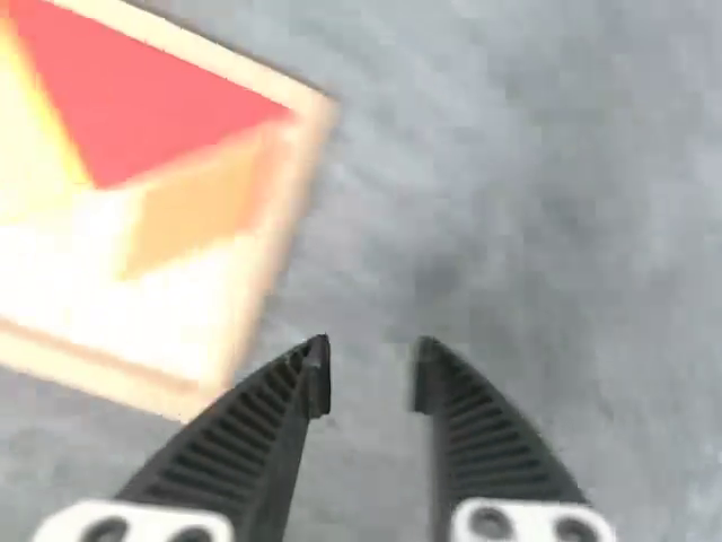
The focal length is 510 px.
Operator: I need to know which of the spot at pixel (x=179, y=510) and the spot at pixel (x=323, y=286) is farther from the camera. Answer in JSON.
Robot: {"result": "spot at pixel (x=323, y=286)"}
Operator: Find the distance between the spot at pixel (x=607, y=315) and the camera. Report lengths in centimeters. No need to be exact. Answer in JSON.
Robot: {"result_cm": 20}
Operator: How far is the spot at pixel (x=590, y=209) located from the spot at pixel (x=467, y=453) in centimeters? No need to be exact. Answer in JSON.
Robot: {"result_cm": 14}
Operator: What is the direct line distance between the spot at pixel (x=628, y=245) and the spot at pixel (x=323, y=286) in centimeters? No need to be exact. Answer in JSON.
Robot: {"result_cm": 12}
